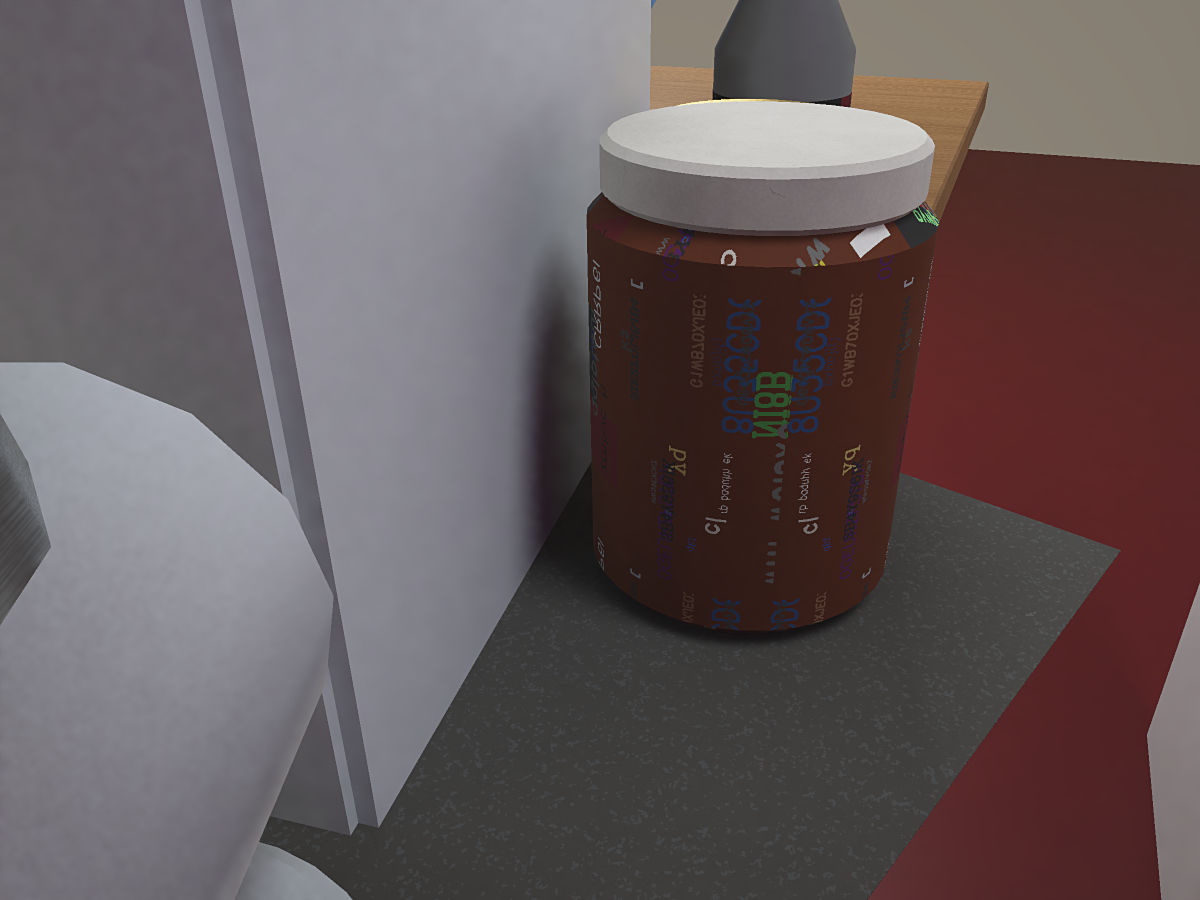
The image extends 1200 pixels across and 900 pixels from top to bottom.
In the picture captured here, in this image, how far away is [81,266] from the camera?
16.1cm

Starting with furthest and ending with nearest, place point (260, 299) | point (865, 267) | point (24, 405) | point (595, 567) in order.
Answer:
point (595, 567)
point (865, 267)
point (260, 299)
point (24, 405)

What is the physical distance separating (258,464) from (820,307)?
12.3cm

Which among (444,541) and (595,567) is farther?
(595,567)

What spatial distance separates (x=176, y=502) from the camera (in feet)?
0.379

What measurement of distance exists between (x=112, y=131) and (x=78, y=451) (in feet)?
0.197

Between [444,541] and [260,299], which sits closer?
[260,299]

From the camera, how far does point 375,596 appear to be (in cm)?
20.1

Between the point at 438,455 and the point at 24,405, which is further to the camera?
the point at 438,455

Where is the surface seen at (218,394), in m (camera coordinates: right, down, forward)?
(-0.064, -0.009, 0.165)

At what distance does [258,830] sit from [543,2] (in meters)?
0.209

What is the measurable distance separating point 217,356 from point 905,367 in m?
0.160

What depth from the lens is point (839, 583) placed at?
26.3 centimetres

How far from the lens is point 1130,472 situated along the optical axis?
1943 millimetres

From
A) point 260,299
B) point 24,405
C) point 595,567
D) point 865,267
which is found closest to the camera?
point 24,405

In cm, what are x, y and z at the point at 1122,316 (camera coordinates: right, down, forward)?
(139.5, -35.6, 264.9)

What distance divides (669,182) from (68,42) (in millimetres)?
118

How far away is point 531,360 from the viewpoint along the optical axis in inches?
10.92

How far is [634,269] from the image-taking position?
22.9 centimetres

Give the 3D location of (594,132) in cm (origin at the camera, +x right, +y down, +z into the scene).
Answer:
(-0.2, -9.9, 30.9)

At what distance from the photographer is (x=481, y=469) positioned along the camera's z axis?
0.250m

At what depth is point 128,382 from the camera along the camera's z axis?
17.0 cm

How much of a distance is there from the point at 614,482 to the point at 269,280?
12.8 cm
